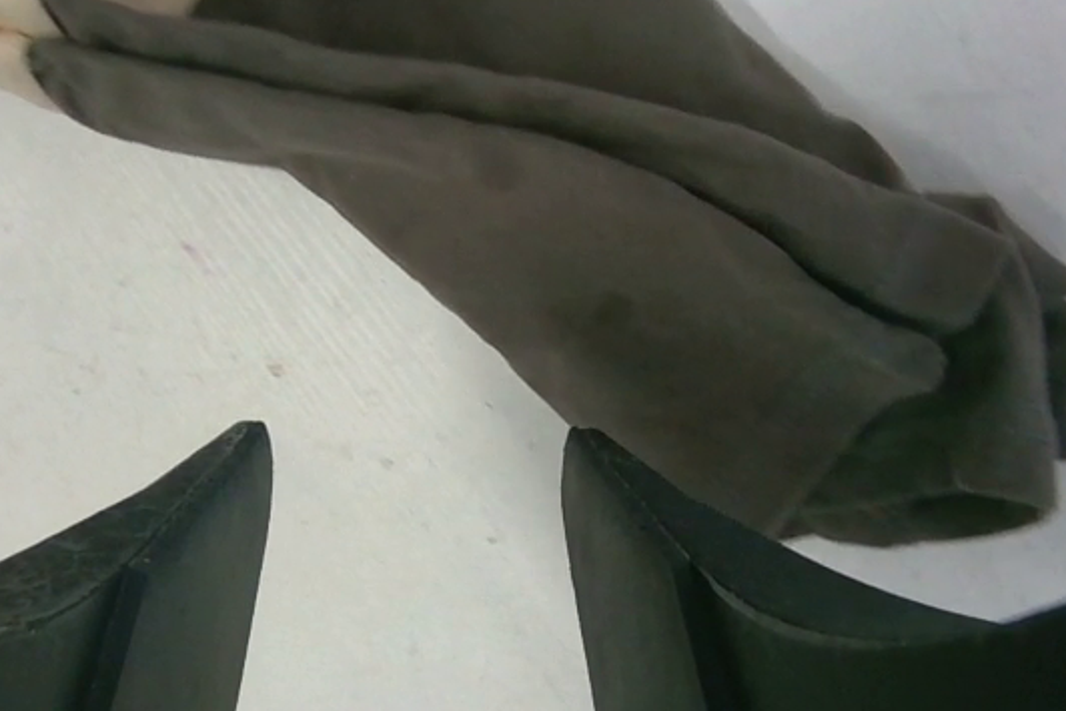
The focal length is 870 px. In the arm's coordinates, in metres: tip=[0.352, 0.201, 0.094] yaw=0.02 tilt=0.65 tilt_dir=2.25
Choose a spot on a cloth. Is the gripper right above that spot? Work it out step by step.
Cloth: at (439, 43)
Spot straight below the gripper: (551, 307)
Gap right in the picture ≈ -0.027 m
Gap up in the picture ≈ 0.063 m
Picture right, in the arm's axes = (cos(yaw), sin(yaw)) = (cos(0.02), sin(0.02)) = (1.000, 0.020)
Picture up, in the arm's axes = (-sin(yaw), cos(yaw)) = (-0.020, 1.000)
Move = gap right × picture right + gap up × picture up = -0.027 × (1.000, 0.020) + 0.063 × (-0.020, 1.000) = (-0.028, 0.062) m
Target = tip + move = (0.352, 0.201) + (-0.028, 0.062) = (0.324, 0.263) m
Length of the move = √((-0.028)² + 0.062²) = 0.068 m
Lined up (within 0.02 m)? 0.068 ≥ 0.02, so no
